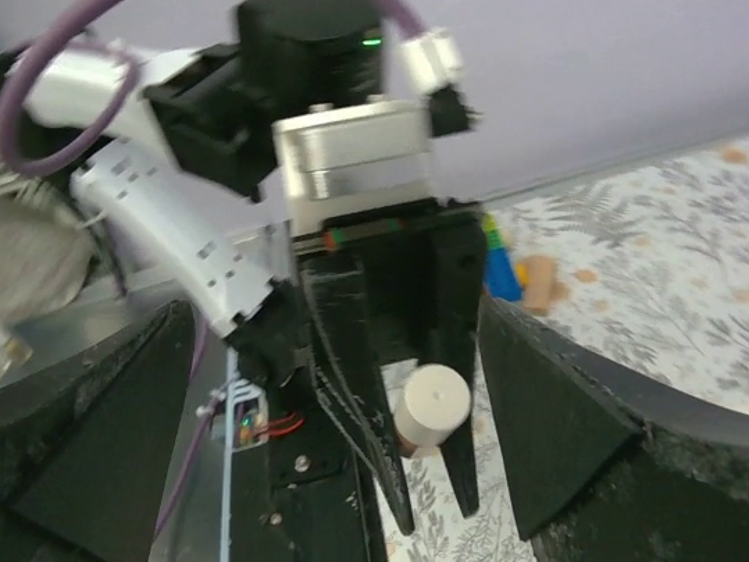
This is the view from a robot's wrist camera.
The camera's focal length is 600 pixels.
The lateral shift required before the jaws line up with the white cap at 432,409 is 3 cm right.
